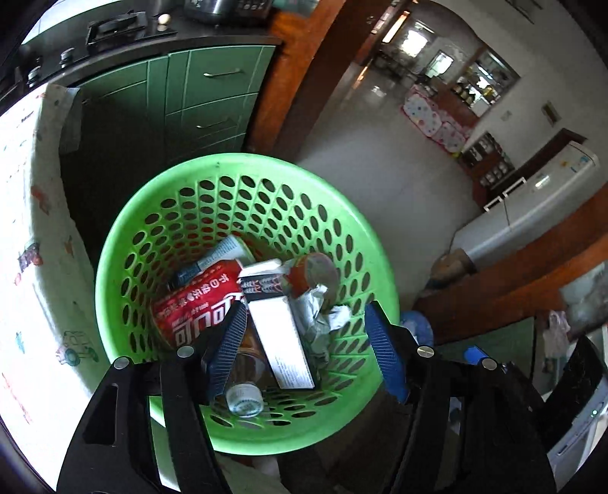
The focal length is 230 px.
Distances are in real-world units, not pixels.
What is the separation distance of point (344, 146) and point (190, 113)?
1.36 metres

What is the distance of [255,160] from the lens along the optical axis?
0.23 metres

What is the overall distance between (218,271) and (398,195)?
1737 mm

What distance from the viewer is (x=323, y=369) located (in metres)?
0.23

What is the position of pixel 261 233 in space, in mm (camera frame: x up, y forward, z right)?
(17, 320, -62)

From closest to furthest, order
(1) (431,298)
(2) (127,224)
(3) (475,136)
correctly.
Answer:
(2) (127,224) < (1) (431,298) < (3) (475,136)

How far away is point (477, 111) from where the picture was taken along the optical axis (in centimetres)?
278.5

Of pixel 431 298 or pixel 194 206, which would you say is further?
pixel 431 298

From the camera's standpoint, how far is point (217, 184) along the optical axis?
231 millimetres

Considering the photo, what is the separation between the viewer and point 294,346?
0.19 metres

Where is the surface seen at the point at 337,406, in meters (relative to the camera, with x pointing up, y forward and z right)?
(-0.131, 0.157, 0.025)

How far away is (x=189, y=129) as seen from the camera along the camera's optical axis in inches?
26.05

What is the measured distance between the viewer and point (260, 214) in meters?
0.29

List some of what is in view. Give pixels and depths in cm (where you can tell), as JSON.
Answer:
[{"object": "patterned tabletop", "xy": [34, 266]}, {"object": "red drink can", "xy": [190, 308], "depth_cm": 19.3}, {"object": "red tin", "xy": [312, 274], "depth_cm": 25.3}, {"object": "white carton", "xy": [281, 338], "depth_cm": 19.0}, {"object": "tube", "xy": [224, 253], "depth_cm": 26.1}, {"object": "green perforated basket", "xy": [125, 243], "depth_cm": 15.0}]

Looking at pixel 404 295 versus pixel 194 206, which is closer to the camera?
pixel 194 206

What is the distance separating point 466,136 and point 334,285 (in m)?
3.99

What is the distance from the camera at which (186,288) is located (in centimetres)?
20.2
